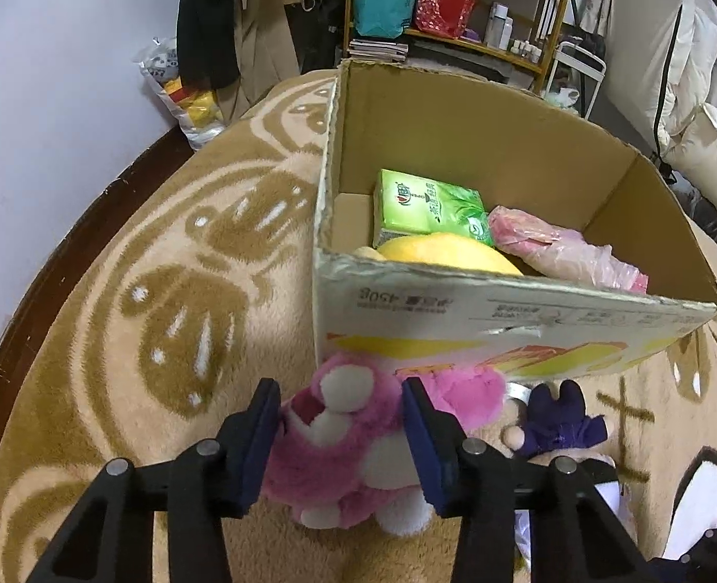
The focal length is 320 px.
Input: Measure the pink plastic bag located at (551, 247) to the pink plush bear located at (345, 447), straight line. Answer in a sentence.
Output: It's about 180 millimetres.
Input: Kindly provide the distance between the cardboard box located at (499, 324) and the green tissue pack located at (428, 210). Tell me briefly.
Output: 110 millimetres
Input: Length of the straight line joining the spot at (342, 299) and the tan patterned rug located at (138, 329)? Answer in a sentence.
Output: It comes to 166 millimetres.
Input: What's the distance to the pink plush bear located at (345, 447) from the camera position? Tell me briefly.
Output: Maybe 106 millimetres.
